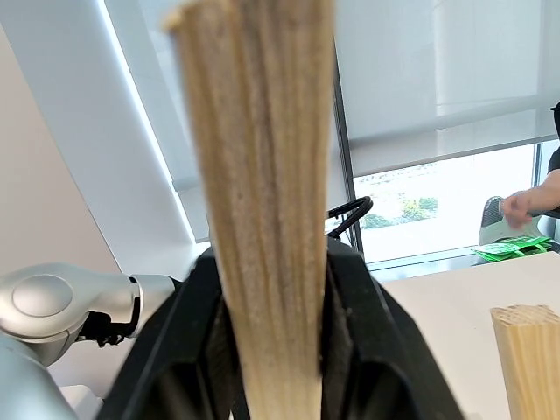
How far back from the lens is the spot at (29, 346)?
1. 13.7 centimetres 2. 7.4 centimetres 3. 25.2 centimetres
3
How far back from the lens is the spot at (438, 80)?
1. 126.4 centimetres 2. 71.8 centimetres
1
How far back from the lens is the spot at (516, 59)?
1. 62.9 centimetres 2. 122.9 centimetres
2
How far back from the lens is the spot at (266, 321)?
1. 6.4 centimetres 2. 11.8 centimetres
1
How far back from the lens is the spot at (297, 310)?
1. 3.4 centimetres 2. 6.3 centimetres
2
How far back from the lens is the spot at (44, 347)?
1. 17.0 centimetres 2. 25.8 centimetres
2
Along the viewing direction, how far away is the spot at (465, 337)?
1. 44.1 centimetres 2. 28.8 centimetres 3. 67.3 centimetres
1
